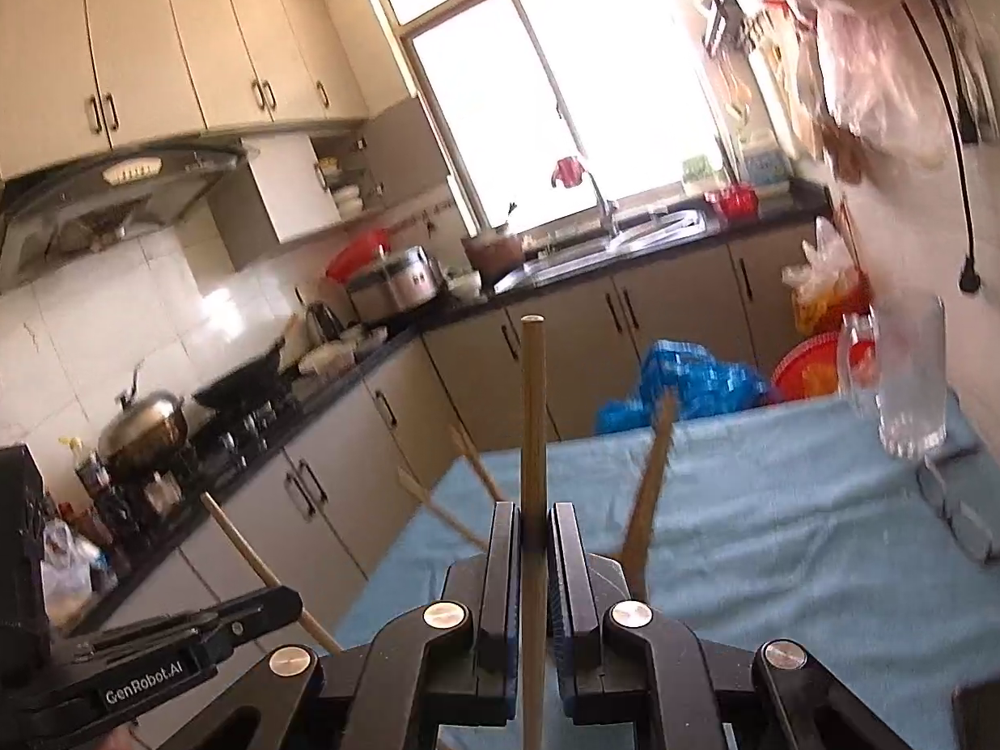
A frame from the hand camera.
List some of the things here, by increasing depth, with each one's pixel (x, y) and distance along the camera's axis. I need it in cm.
- clear glass mug: [904, 388]; 38.0 cm
- hanging plastic bag: [880, 89]; 43.4 cm
- hanging plastic bag: [797, 73]; 68.8 cm
- blue plastic bag: [703, 385]; 84.0 cm
- hanging plastic bag: [830, 285]; 102.6 cm
- black frying pan: [252, 382]; 130.6 cm
- silver rice cooker: [392, 285]; 169.5 cm

